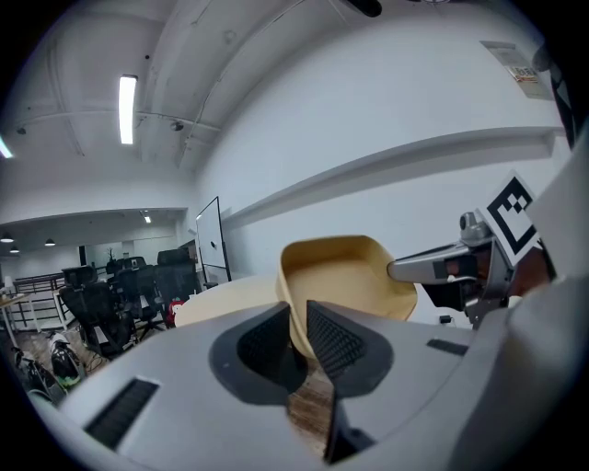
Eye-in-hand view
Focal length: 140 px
<question>Do you have the container in sight? True or false?</question>
<answer>true</answer>
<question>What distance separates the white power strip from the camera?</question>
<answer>not in this picture</answer>
